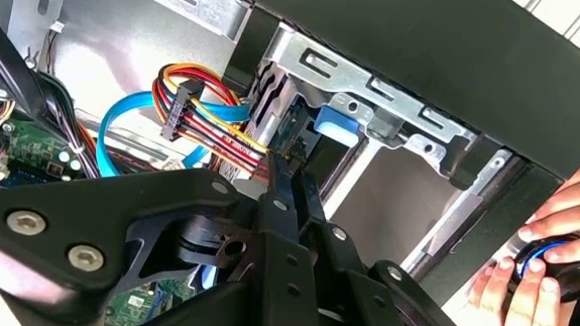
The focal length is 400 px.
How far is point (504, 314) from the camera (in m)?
0.375
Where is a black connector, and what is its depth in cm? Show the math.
Pixel: (191, 89)
Opposite edges: (166, 138), (194, 81)
Size in pixels = √((194 - 166)² + (138 - 81)²) = 64 px
Real size ≈ 2.4 cm
Depth = focal length · real size / size in pixels = 400 · 2.4 / 64 = 15.0 cm
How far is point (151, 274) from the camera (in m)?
0.107
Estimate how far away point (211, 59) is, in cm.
28.6
